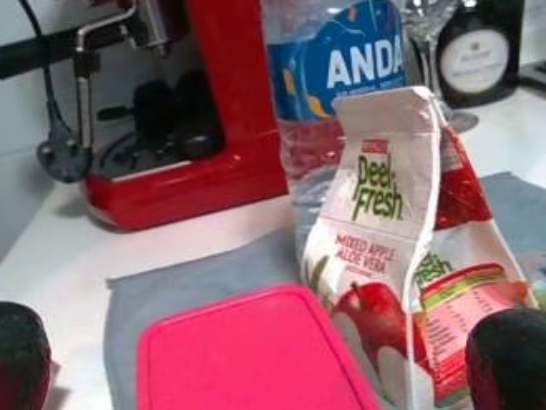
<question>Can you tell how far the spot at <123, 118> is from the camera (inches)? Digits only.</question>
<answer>27.4</answer>
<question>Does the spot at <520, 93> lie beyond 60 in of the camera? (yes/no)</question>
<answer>no</answer>
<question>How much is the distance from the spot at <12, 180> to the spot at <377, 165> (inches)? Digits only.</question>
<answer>22.4</answer>
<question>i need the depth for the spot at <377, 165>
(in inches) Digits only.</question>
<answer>10.3</answer>
